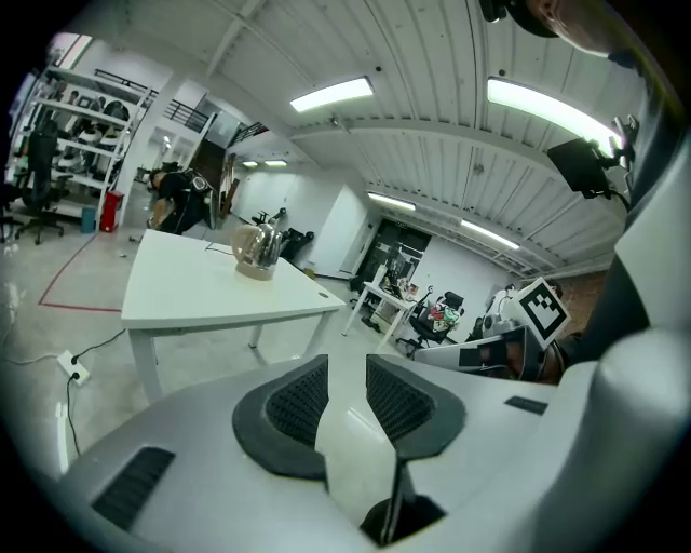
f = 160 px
Prompt: So which is further, the spot at x=465, y=150 or the spot at x=381, y=255?
Response: The spot at x=381, y=255.

Prompt: What's the camera's distance to the spot at x=236, y=268?
Response: Around 0.58 m.

Prompt: The spot at x=383, y=175 — depth?
Response: Around 3.37 m.

Prompt: I wonder if the spot at x=406, y=246 is further away from the camera than the spot at x=456, y=160. Reply YES or NO.
Response: YES.

